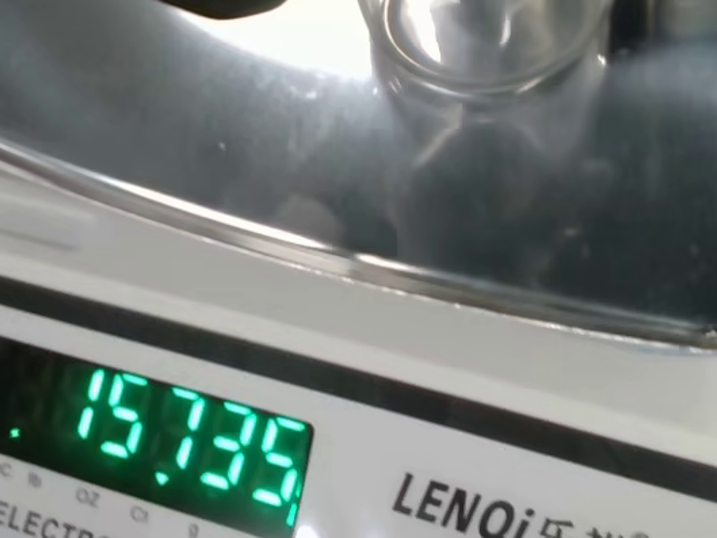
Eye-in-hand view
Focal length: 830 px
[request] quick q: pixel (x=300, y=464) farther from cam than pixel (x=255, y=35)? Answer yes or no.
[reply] no
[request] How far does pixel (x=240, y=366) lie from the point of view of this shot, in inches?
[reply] About 6.4 inches.
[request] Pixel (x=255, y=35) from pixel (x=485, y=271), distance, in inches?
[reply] I'd say 3.0 inches.
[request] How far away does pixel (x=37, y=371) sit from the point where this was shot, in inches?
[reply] Depth: 6.9 inches.
